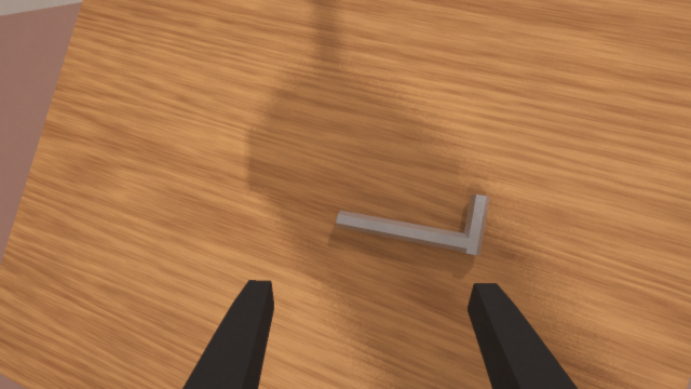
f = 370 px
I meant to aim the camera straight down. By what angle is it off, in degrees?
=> 14 degrees.
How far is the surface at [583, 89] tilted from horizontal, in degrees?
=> 0 degrees.
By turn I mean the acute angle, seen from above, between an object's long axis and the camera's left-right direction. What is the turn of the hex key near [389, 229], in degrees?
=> 11 degrees.
